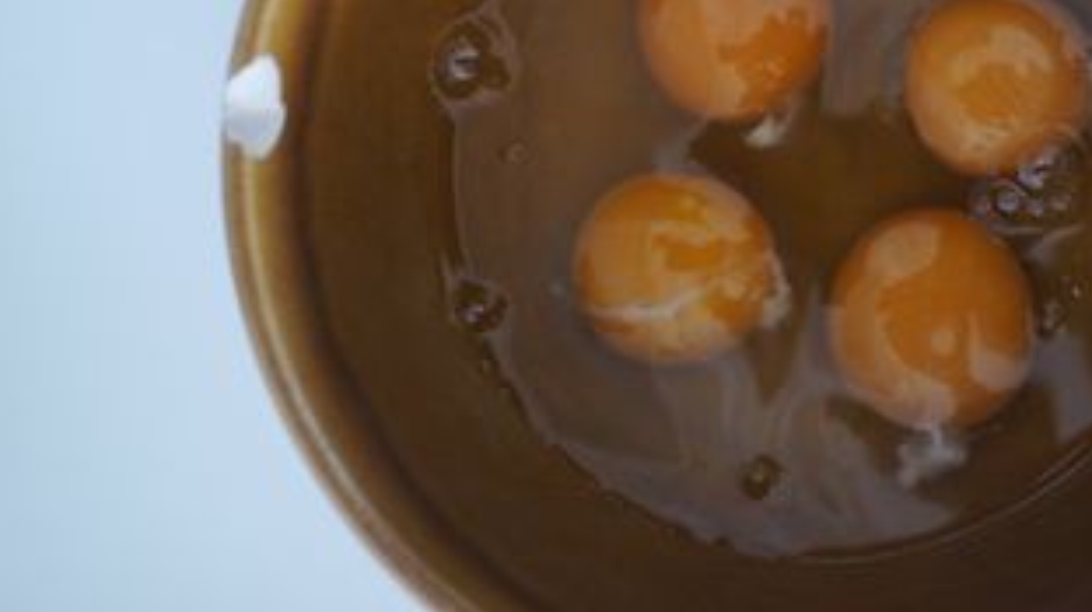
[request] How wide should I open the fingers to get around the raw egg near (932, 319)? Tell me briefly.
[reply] Around 3.9 centimetres across.
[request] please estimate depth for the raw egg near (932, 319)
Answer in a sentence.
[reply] It's roughly 46.8 centimetres from the lens.
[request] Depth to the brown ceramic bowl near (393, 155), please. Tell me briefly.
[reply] Around 46.6 centimetres.
